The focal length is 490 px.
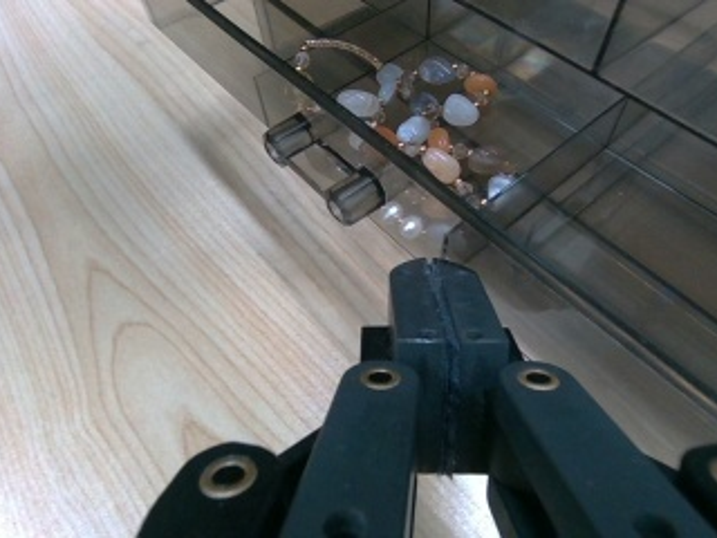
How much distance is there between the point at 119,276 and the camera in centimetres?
17.0

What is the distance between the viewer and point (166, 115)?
0.701ft

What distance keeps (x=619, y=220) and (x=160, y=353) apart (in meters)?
0.154

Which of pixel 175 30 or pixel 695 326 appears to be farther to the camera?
pixel 175 30

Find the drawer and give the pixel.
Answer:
[440, 124]

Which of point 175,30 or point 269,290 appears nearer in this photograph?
point 269,290

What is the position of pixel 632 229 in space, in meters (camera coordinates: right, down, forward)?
(0.091, -0.013, 0.156)

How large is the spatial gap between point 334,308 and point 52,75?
0.627 feet

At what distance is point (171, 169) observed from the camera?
0.196 meters

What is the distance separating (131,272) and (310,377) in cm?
7.6

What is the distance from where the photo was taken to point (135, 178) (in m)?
0.195

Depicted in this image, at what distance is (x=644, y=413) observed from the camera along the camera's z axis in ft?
0.372

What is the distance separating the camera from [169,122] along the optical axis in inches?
8.32

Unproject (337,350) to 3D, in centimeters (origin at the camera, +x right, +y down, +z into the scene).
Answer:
(-0.6, 2.5, 14.7)

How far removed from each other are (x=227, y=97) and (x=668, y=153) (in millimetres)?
179

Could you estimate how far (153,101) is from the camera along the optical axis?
0.720 feet

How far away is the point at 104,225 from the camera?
7.21 inches

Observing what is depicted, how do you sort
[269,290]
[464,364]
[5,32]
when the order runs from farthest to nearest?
[5,32] > [269,290] > [464,364]
